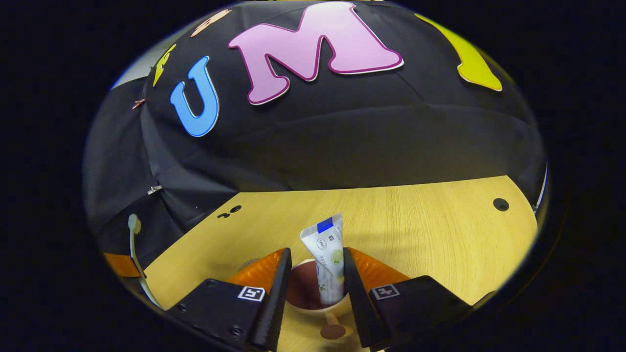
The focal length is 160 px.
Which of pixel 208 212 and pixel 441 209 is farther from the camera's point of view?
pixel 208 212

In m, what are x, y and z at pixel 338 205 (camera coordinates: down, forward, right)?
(0.078, 0.414, 0.068)

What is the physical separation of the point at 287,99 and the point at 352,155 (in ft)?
0.727

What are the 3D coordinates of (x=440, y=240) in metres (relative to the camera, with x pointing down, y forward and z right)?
(0.120, 0.185, 0.220)

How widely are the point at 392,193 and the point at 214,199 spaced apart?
884mm

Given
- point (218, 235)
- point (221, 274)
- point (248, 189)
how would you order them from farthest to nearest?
point (248, 189)
point (218, 235)
point (221, 274)

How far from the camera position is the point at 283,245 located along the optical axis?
0.315m

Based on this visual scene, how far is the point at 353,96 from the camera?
277 millimetres

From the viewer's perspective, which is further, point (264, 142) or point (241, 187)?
point (241, 187)

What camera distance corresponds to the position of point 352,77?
0.248 metres

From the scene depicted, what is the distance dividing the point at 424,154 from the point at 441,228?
0.199 meters

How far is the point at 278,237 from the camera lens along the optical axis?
0.349 m

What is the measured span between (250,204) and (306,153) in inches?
14.37

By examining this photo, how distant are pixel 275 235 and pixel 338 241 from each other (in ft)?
0.950

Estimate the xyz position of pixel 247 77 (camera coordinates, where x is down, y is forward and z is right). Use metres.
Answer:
(-0.303, 0.297, -0.172)

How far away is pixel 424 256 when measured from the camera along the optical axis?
17.5cm

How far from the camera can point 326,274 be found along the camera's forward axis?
104 mm

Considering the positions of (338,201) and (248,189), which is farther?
(248,189)

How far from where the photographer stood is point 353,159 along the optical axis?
385 millimetres

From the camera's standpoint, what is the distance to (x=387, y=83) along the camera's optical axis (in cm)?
23.2

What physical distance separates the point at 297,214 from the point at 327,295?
13.45 inches

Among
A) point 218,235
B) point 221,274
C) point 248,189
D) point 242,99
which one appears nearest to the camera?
point 221,274

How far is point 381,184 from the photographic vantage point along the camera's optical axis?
0.413 meters
